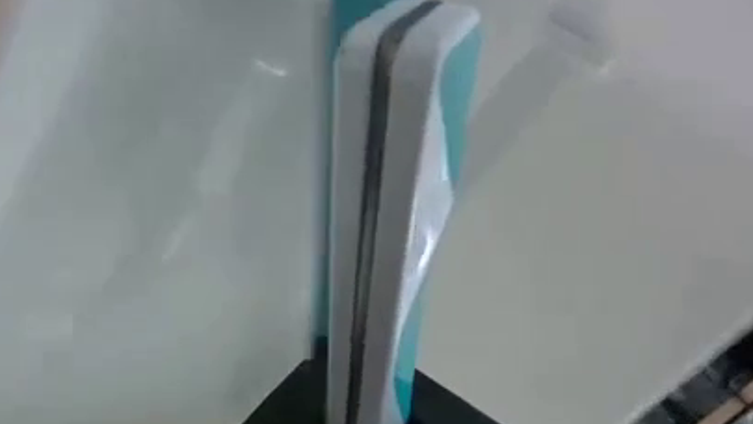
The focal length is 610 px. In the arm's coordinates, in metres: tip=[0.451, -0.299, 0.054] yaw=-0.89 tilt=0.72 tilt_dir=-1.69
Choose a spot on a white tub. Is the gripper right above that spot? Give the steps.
White tub: pixel (52, 274)
Spot straight below the gripper: (235, 222)
Error right in the image ≈ -0.039 m
Error up in the image ≈ 0.004 m
Image right, in the arm's axes = (cos(yaw), sin(yaw)) = (cos(-0.89), sin(-0.89)) = (0.629, -0.777)
Image up, in the arm's axes = (-sin(yaw), cos(yaw)) = (0.777, 0.629)
Move = error right × image right + error up × image up = -0.039 × (0.629, -0.777) + 0.004 × (0.777, 0.629) = (-0.021, 0.033) m
Target = tip + move = (0.451, -0.299) + (-0.021, 0.033) = (0.430, -0.266) m
Distance to move = √((-0.021)² + 0.033²) = 0.039 m
Lined up (within 0.02 m)? 0.039 ≥ 0.02, so no
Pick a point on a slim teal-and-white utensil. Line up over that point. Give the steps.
Slim teal-and-white utensil: pixel (385, 220)
Spot straight below the gripper: (235, 222)
Error right in the image ≈ -0.007 m (as if seen from straight overhead; perspective puts the point's pixel right of the landing spot)
Error up in the image ≈ 0.052 m
Image right, in the arm's axes = (cos(yaw), sin(yaw)) = (cos(-0.89), sin(-0.89)) = (0.629, -0.777)
Image up, in the arm's axes = (-sin(yaw), cos(yaw)) = (0.777, 0.629)
Move = error right × image right + error up × image up = -0.007 × (0.629, -0.777) + 0.052 × (0.777, 0.629) = (0.036, 0.038) m
Target = tip + move = (0.451, -0.299) + (0.036, 0.038) = (0.487, -0.261) m
Distance to move = √(0.036² + 0.038²) = 0.052 m
Lined up to begin with (within 0.02 m)? 0.052 ≥ 0.02, so no
